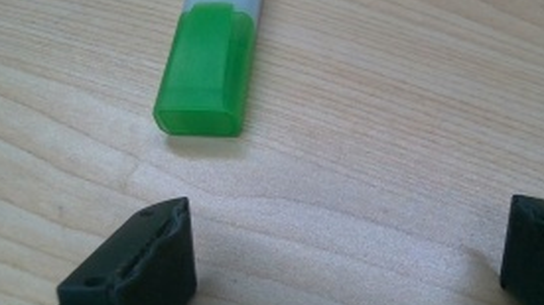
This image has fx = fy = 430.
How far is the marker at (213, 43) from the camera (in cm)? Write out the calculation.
Real size: about 2.3 cm
Opposite edges: (174, 37), (252, 50)
Size in pixels = sqrt((252 - 174)^2 + (50 - 37)^2) = 79 px
Depth = focal length * real size / size in pixels = 430 * 2.3 / 79 = 12.5 cm
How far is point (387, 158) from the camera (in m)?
0.125
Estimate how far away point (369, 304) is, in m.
0.105
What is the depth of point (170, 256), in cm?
7.7
